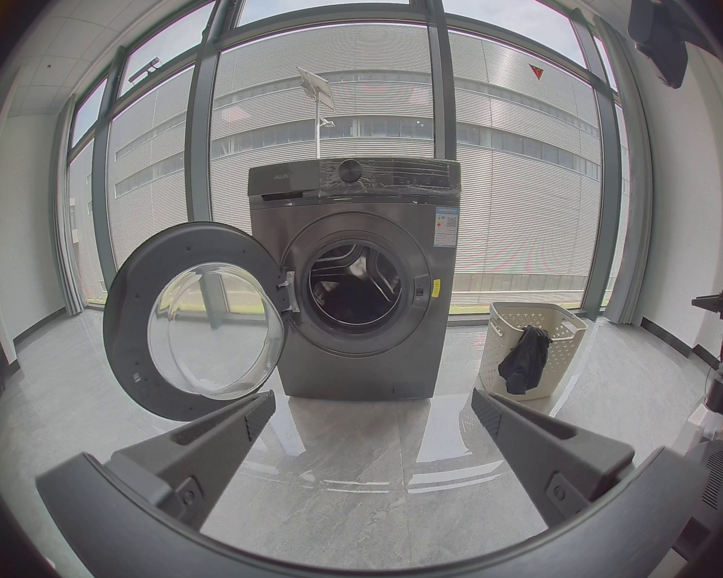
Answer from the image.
What depth would a depth sensor at the camera report for the spot at pixel <412, 183>?

496 millimetres.

Along the viewing direction, how far away is the spot at pixel <491, 151>?

972 millimetres.

The spot at pixel <359, 159>: less than 400 millimetres from camera? True or false?

False.

